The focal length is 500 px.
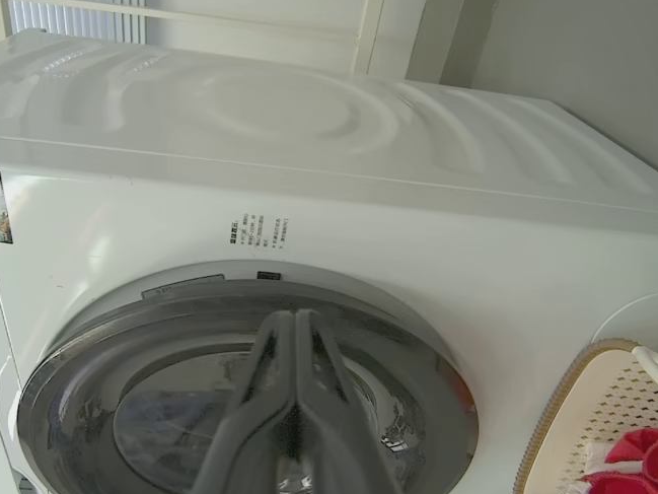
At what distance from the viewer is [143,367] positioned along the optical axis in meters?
0.45

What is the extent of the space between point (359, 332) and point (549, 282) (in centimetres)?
17.5

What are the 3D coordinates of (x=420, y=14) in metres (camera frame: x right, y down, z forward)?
(0.193, -0.496, 1.077)

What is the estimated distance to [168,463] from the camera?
1.822 feet

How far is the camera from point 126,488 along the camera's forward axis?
548mm

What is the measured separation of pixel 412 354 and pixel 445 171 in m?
0.17

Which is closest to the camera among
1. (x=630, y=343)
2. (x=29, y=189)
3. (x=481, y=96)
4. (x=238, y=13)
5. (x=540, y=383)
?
(x=29, y=189)

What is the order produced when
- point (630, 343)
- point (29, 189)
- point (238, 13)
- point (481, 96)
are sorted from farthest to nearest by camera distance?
point (238, 13) > point (481, 96) > point (630, 343) > point (29, 189)

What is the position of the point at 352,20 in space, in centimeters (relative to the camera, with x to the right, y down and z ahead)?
(4.9, -49.0, 107.9)

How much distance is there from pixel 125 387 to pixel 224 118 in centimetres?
28.2

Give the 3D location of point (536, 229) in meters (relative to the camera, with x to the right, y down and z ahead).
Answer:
(0.166, -0.014, 0.419)

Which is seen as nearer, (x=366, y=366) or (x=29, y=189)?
(x=29, y=189)

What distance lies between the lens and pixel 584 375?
0.52 meters

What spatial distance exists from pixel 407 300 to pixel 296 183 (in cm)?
14.7

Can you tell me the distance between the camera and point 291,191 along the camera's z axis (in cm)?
39.2

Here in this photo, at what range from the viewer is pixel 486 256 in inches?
16.95

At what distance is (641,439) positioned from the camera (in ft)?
1.59

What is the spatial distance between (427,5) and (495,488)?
91.1 centimetres

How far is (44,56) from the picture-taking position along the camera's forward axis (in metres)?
0.55

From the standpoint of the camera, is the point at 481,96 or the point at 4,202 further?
the point at 481,96

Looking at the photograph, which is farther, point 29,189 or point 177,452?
point 177,452

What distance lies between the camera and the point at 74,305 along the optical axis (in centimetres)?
42.4

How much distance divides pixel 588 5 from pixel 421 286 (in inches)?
20.29
